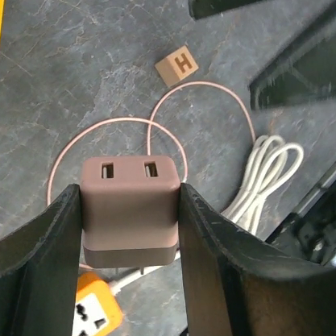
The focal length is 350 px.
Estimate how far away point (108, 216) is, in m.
0.14
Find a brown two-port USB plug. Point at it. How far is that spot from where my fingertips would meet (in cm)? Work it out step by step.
Where the fingertips would meet: pixel (130, 192), depth ≈ 14.9 cm
Brown two-port USB plug: pixel (130, 211), depth ≈ 13.8 cm
Forward = object depth − fingertip depth = 13.8 − 14.9 = -1.1 cm
Right of the fingertips ≈ 0.0 cm
Down from the fingertips ≈ 0.6 cm
Straight-line distance = √(forward² + right² + down²) = √((-1.1)² + 0.0² + 0.6²) = 1.3 cm
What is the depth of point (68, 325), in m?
0.11
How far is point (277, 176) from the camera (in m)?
0.42
